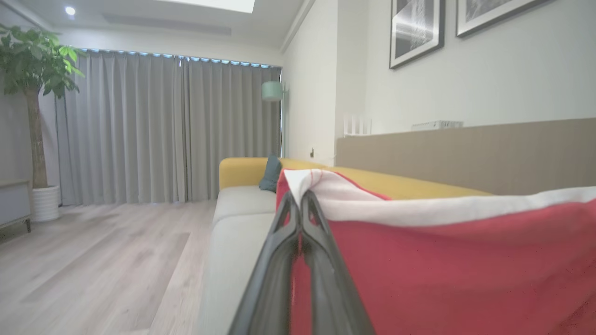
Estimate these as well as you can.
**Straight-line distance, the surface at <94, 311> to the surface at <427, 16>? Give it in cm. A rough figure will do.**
approximately 235 centimetres

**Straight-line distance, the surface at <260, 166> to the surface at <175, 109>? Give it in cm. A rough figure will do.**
approximately 165 centimetres

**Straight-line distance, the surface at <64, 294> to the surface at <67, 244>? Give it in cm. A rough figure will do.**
approximately 88 centimetres

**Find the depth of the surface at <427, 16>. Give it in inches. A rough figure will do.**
approximately 49 inches

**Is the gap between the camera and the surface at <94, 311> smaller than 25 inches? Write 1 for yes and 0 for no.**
0

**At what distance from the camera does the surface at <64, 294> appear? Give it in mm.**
approximately 1159 millimetres

